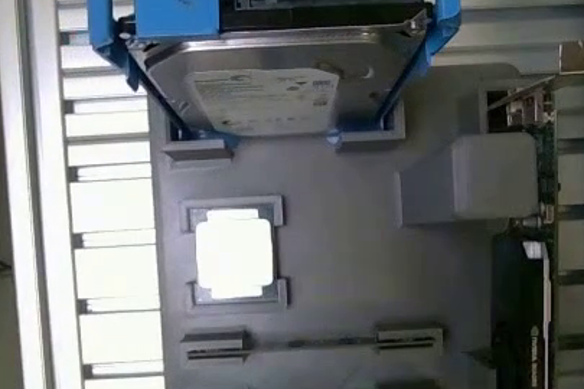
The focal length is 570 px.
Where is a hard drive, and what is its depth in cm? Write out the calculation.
Pixel: (267, 58)
Edge pixels: (107, 60), (440, 50)
Apparent size = sqrt((440 - 107)^2 + (60 - 50)^2) = 333 px
Real size ≈ 11.4 cm
Distance = focal length * real size / apparent size = 570 * 11.4 / 333 = 19.5 cm
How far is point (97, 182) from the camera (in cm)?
33.8
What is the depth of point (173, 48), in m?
0.186
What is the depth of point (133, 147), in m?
0.337
